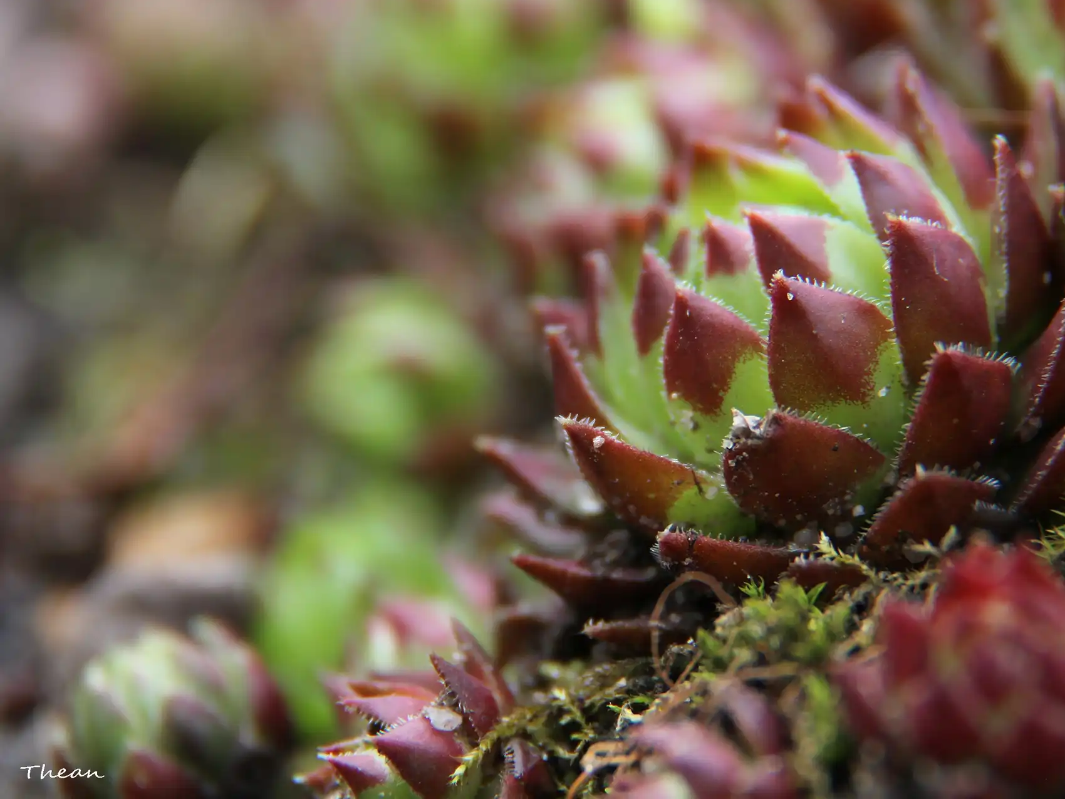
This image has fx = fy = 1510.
what depth is the spot at (x=700, y=583) at 109 mm
Depth reading at the sempervivum rosette seen at (x=827, y=353)? 104 mm
Can you tell how much farther the camera is from the spot at (x=607, y=184) than from the fleshy leaf seen at (x=1019, y=254)? 48 mm
What's the depth to the red-tipped leaf seen at (x=933, y=292)? 104 mm
Guess how far the spot at (x=1044, y=516) is from the lens. 105 mm
camera to the spot at (x=668, y=638) distance pls 109 mm
Estimate the true distance between the red-tipped leaf seen at (x=933, y=292) and the sempervivum rosette seen at (x=827, y=353). 9 mm
